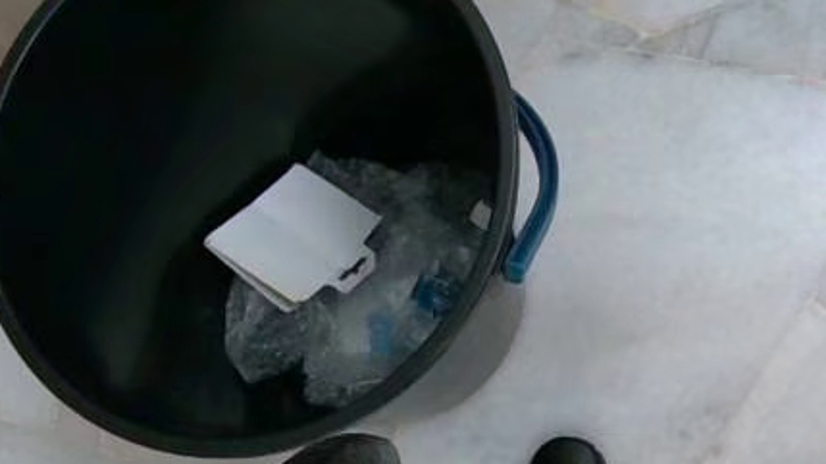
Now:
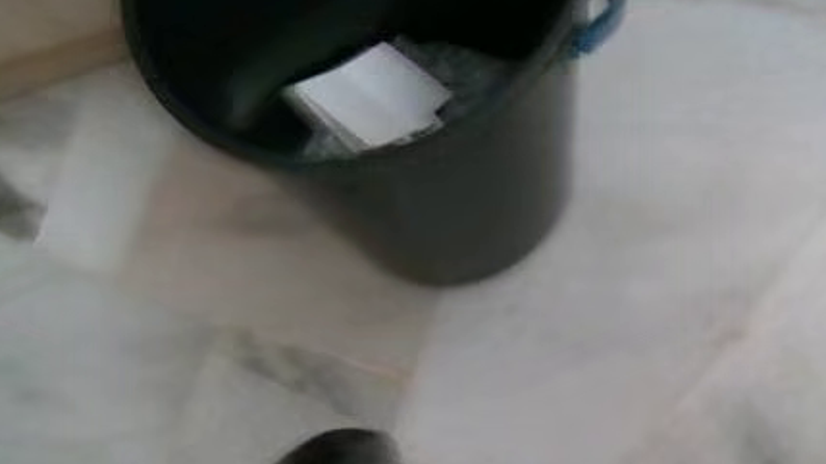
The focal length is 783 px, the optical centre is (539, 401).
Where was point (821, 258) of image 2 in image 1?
[799, 361]
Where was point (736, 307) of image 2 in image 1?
[712, 422]
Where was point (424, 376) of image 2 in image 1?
out of view
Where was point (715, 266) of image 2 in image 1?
[686, 379]
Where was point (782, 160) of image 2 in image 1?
[750, 252]
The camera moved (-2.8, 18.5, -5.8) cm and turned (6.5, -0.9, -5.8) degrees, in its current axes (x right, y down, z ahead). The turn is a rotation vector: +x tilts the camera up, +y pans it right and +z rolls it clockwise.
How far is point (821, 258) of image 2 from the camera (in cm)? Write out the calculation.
Match in image 1: (799, 361)
Lens distortion: small
Corrected for the turn = (799, 361) rotated by (-6.5, 0.9, 5.8) degrees = (812, 477)
Parallax in y = 477 - 258 = 219 px
Pixels from centre = 477 - 401 = 76 px
Depth = (focal length · move down - pixels from centre · move ahead) / parallax = (783 · 18.5 - 76 · (-5.8)) / 219 = (14485.5 - (-440.8)) / 219 = 14926.3 / 219 = 68.2 cm
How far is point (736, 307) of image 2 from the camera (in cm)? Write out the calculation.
Match in image 1: (712, 422)
Lens distortion: small
Corrected for the turn = (712, 422) rotated by (-6.5, 0.9, 5.8) degrees = (719, 530)
Parallax in y = 530 - 307 = 223 px
Pixels from centre = 530 - 401 = 129 px
Depth = (focal length · move down - pixels from centre · move ahead) / parallax = (783 · 18.5 - 129 · (-5.8)) / 223 = (14485.5 - (-748.2)) / 223 = 15233.7 / 223 = 68.3 cm
